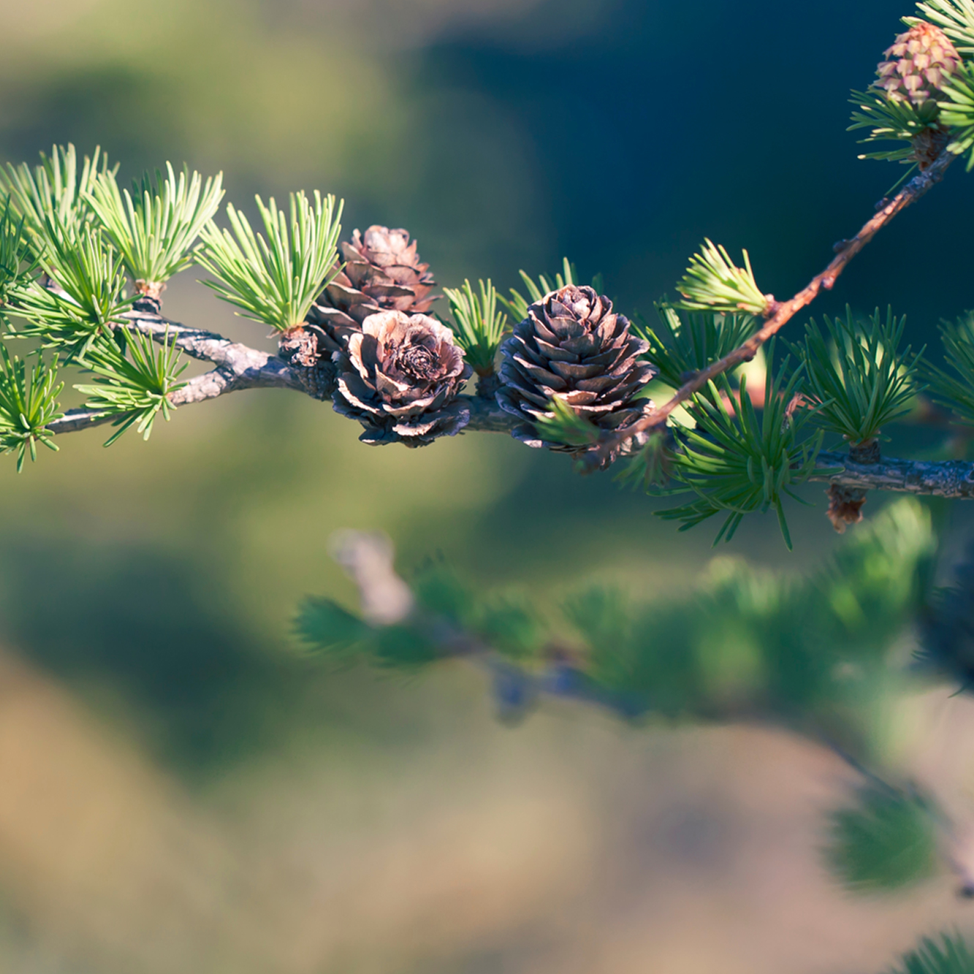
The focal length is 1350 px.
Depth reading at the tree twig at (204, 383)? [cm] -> 23.5 centimetres
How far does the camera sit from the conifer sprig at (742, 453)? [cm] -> 22.3 centimetres
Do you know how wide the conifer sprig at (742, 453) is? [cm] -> 3.2 centimetres
